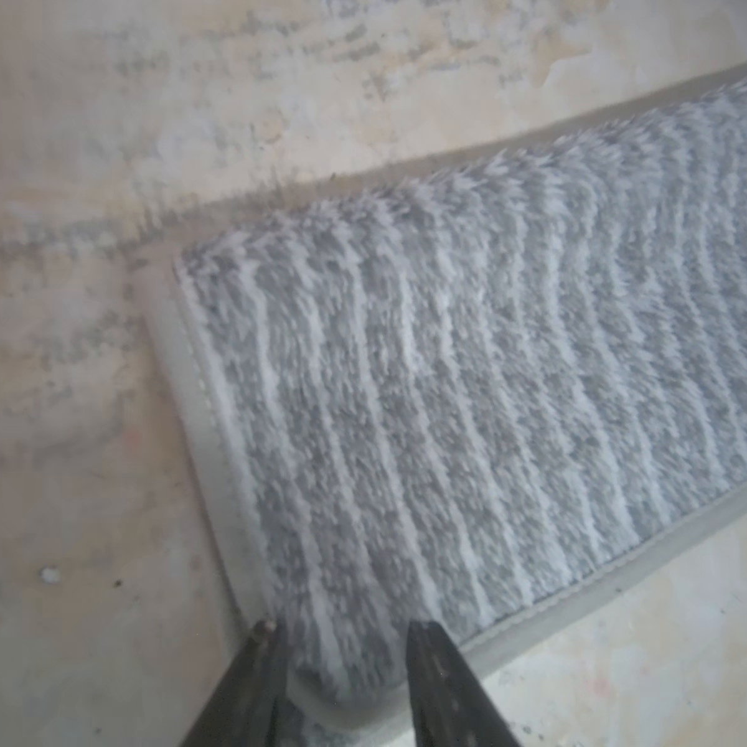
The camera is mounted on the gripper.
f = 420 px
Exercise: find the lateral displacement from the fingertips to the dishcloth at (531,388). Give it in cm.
5.6cm to the right.
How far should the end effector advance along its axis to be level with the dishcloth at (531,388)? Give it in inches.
~1.6in.
